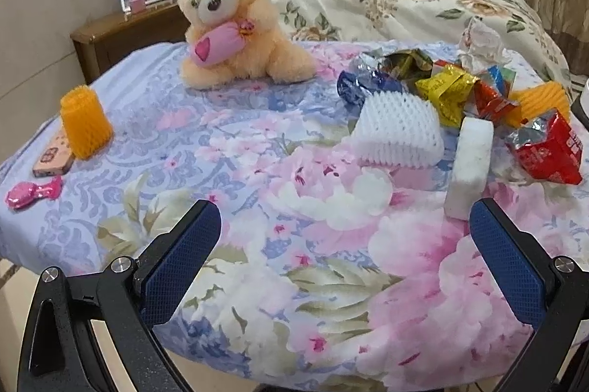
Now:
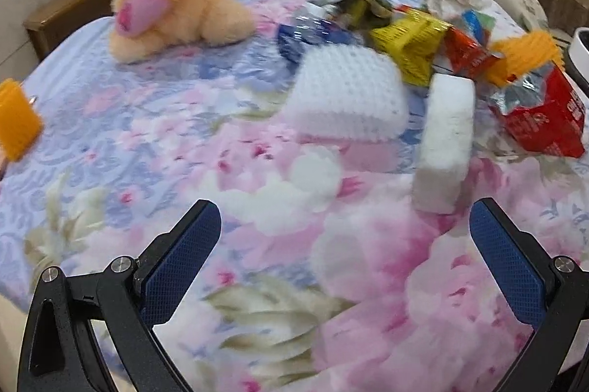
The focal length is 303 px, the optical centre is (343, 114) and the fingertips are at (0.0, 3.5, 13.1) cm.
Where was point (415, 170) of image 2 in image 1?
[447, 188]
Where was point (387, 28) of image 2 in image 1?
[429, 79]
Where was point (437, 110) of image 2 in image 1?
[465, 143]
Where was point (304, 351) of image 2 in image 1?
[361, 314]
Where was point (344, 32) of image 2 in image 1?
[394, 82]
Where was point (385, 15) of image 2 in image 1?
[426, 69]
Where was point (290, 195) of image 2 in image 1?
[353, 203]
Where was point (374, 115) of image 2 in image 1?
[419, 146]
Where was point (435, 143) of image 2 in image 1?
[463, 165]
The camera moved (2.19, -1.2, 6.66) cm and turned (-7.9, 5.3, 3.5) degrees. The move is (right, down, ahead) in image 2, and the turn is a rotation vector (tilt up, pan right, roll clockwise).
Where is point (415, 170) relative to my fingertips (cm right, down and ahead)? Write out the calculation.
In image 1: (447, 188)
Lens distortion: too large to triangulate
Estimated depth ≈ 15.1 cm
Right of the camera ≈ 3.7 cm
Down from the camera ≈ 2.9 cm
Offset = (right, down, depth) - fingertips = (3.7, 2.9, 15.1) - (0.0, 3.5, 13.1) = (3.7, -0.6, 2.0) cm
If I closed now, would that point be between the fingertips? no
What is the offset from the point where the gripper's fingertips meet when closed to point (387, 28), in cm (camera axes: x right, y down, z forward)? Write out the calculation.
In image 1: (429, 79)
Lens distortion: too large to triangulate
Estimated depth ≈ 26.5 cm
Right of the camera ≈ 4.0 cm
Down from the camera ≈ -7.9 cm
Offset = (right, down, depth) - fingertips = (4.0, -7.9, 26.5) - (0.0, 3.5, 13.1) = (4.0, -11.4, 13.4) cm
If I closed now, would that point be between the fingertips? no
